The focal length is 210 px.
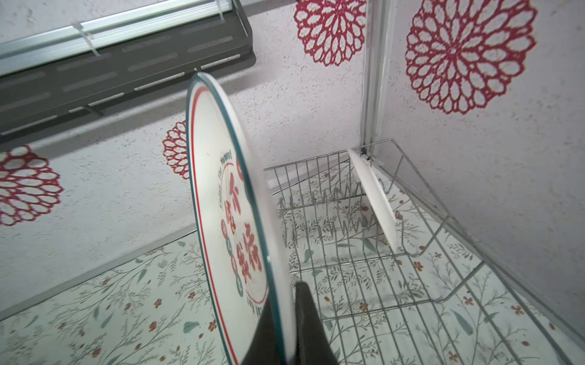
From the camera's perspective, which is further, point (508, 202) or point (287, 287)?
point (508, 202)

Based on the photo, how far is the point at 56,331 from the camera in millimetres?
430

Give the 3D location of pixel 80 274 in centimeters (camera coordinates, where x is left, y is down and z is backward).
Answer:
(55.0, 23.7, -53.4)

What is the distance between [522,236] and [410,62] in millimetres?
373

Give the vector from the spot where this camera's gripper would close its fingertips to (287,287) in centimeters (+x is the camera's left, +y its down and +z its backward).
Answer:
(0.0, -1.8, 3.1)

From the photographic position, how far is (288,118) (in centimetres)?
53.0

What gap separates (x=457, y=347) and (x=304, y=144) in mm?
485

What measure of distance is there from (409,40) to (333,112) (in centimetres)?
21.7

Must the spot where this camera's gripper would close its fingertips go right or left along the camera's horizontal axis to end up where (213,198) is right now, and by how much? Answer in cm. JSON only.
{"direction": "left", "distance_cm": 7.0}

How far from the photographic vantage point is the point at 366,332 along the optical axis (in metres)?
0.332

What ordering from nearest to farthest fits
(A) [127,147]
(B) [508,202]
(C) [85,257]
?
(B) [508,202]
(A) [127,147]
(C) [85,257]

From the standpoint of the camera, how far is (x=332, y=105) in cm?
55.6

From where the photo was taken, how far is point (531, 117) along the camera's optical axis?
296 mm

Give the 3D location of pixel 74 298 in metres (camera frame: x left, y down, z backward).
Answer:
(0.500, 0.262, -0.474)

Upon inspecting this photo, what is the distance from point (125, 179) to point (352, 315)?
0.536 meters

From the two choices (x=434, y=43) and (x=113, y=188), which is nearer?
(x=434, y=43)

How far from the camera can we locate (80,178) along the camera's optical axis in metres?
0.422

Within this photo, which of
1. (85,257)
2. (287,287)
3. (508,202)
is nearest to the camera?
(287,287)

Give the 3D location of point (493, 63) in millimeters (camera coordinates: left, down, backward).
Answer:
(-311, -165, -313)

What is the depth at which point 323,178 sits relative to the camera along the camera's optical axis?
589 millimetres

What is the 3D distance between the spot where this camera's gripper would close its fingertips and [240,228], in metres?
0.061

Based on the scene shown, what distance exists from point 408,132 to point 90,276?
0.877 m

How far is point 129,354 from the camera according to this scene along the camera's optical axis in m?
0.374

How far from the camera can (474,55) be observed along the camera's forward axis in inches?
13.04

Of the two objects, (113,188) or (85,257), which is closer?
(113,188)

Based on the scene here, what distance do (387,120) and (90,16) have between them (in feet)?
2.067

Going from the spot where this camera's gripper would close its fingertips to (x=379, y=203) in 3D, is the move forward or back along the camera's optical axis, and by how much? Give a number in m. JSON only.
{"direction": "forward", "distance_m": 0.215}
